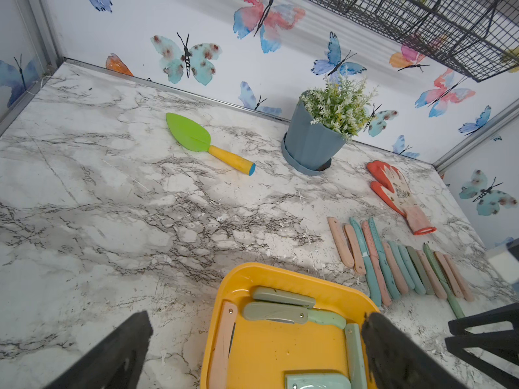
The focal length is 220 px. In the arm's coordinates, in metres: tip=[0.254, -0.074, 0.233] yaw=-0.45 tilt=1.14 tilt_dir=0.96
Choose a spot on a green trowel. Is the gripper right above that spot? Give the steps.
Green trowel: at (194, 132)
Where the gripper would land: (192, 355)
Offset right in the image ≈ -0.053 m
Offset up in the image ≈ 0.354 m
Image right, in the arm's axes = (cos(yaw), sin(yaw)) = (cos(-0.45), sin(-0.45)) = (0.900, -0.435)
Image up, in the arm's axes = (-sin(yaw), cos(yaw)) = (0.435, 0.900)
Move = offset right * image right + offset up * image up = -0.053 * (0.900, -0.435) + 0.354 * (0.435, 0.900) = (0.106, 0.342) m
New position = tip + move = (0.254, -0.074) + (0.106, 0.342) = (0.360, 0.268) m
Length of the move = sqrt(0.106^2 + 0.342^2) = 0.358 m
Lined up (within 0.02 m)? 0.358 >= 0.02, so no
